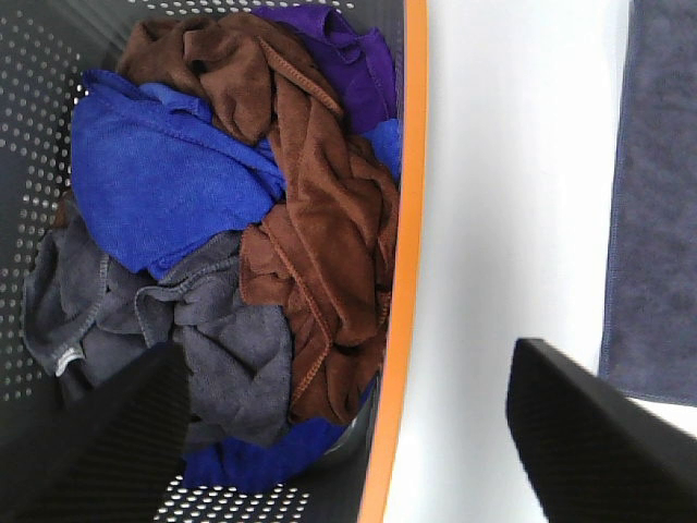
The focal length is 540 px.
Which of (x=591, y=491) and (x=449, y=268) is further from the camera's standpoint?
(x=449, y=268)

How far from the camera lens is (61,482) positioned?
69mm

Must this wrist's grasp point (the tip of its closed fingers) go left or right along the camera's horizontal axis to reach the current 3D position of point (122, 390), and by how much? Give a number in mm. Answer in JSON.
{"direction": "left", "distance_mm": 38}

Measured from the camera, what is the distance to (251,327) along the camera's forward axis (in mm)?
360

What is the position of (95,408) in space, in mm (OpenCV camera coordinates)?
(-41, 28, 88)

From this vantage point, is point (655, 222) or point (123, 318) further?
point (655, 222)

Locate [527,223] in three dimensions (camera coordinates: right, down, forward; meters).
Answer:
(0.139, -0.011, 0.413)

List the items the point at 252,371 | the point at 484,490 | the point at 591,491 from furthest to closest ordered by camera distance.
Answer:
the point at 484,490
the point at 252,371
the point at 591,491

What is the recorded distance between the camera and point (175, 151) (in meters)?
0.38

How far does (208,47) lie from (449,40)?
0.19m

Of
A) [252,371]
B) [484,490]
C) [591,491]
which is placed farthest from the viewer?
[484,490]

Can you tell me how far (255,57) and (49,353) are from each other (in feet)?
0.80

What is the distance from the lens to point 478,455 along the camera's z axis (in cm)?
39.6

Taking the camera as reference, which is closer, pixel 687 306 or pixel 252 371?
pixel 252 371

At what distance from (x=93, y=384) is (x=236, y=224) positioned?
15.2cm

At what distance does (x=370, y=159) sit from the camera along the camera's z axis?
366 mm

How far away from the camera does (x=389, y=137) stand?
0.38 metres

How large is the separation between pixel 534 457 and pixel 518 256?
1.043 ft

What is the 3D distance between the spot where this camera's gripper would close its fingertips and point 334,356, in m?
0.23

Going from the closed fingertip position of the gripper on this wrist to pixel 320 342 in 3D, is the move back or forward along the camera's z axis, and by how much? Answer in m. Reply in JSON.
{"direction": "forward", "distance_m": 0.223}

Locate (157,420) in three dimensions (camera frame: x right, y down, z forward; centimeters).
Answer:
(-3.6, 3.4, 10.2)

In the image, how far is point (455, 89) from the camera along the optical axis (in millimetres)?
431

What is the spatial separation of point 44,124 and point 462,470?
387 millimetres

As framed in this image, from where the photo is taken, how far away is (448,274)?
0.41 metres

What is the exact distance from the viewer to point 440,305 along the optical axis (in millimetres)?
412

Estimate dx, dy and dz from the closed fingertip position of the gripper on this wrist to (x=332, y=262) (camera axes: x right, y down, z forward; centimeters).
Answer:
(-0.9, -1.6, 22.5)

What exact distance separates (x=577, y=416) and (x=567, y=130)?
37.1 cm
